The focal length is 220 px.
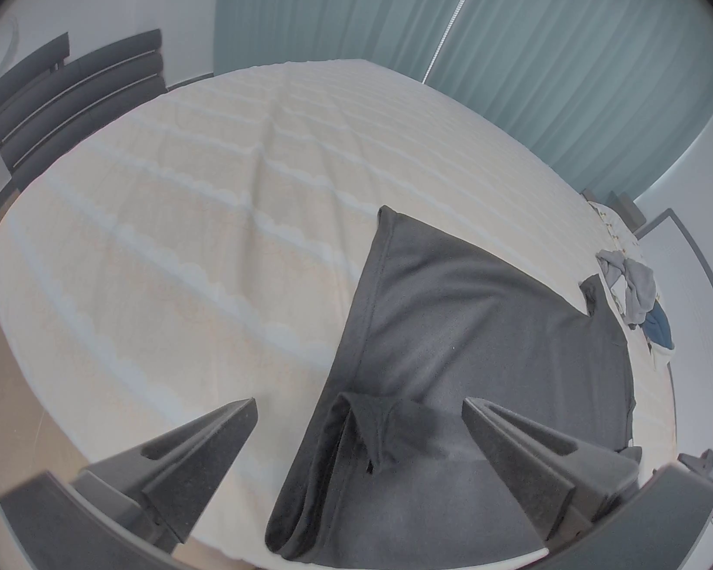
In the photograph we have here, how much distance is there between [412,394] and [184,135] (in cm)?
37.7

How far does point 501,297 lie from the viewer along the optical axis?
0.212m

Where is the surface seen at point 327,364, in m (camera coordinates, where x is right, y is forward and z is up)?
(-0.019, 0.140, -0.052)

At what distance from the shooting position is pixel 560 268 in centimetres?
31.2

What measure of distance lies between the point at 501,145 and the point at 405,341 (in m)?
0.846

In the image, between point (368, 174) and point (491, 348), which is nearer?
point (491, 348)

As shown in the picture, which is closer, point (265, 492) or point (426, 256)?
point (265, 492)

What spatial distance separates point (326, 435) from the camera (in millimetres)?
110

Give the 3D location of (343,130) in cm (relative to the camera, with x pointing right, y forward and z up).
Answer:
(-1.9, 30.1, 23.3)

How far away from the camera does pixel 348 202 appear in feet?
0.723

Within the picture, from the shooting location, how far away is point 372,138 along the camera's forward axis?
0.311m

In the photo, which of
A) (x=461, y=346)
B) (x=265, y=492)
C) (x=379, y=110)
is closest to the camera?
(x=265, y=492)

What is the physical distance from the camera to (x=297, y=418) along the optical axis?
118mm

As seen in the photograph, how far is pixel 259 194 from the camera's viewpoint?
191 mm

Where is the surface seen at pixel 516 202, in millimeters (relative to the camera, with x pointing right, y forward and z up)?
(317, 376, 167)

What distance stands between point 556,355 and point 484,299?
12.9cm

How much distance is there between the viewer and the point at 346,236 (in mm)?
197

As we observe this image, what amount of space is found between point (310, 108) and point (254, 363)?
1.325 ft

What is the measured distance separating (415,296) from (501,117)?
4.993ft

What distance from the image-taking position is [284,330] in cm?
14.2

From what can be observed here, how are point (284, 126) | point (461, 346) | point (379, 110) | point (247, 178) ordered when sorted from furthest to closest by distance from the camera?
point (379, 110) → point (284, 126) → point (247, 178) → point (461, 346)

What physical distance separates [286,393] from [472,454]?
0.139m
